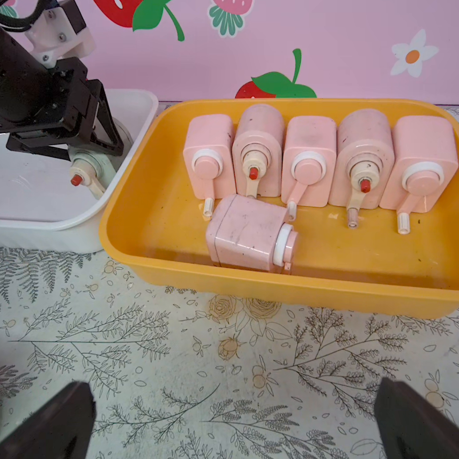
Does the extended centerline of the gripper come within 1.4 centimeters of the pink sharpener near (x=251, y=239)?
No
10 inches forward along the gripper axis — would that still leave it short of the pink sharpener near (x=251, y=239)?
No
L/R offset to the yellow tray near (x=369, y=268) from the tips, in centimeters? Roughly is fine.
Probably 14 centimeters right.
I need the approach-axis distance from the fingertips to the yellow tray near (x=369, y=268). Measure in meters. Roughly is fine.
Still 0.20 meters.
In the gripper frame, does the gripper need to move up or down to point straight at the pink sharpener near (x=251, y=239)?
Move down.
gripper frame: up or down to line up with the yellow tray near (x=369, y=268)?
You'd move down.
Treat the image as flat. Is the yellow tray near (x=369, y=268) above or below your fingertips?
In the image, the yellow tray near (x=369, y=268) is above the fingertips.
